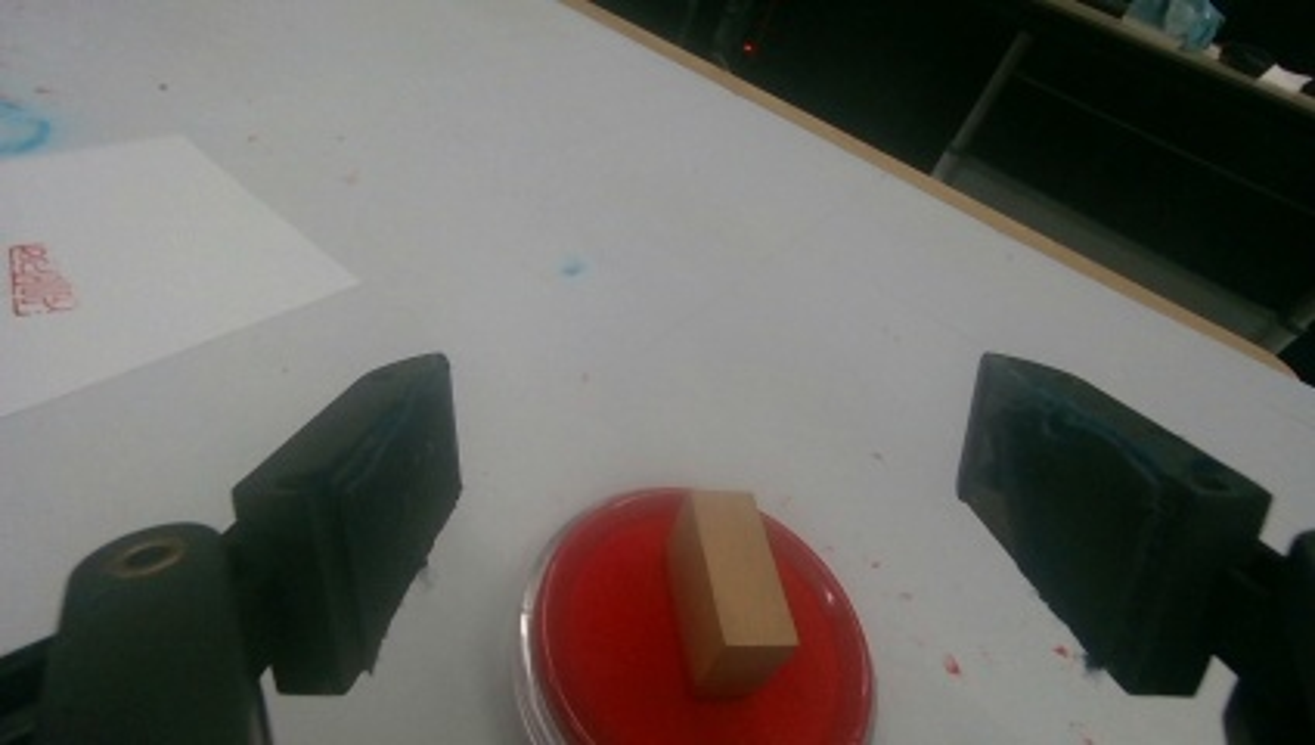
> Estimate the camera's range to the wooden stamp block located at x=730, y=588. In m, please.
~0.130 m
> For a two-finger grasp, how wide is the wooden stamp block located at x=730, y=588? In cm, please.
~2.3 cm
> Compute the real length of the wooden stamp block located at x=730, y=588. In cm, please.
~4.0 cm
